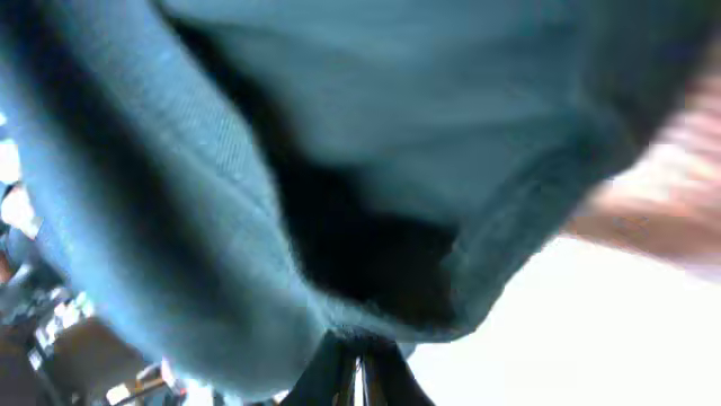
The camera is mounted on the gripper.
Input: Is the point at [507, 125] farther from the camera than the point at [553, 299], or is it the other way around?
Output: the point at [553, 299]
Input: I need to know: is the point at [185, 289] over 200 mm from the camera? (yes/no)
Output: no
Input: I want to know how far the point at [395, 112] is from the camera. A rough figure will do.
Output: 92 mm
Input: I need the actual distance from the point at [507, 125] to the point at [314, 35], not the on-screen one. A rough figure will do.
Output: 52 mm
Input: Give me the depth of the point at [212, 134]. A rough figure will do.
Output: 105 mm
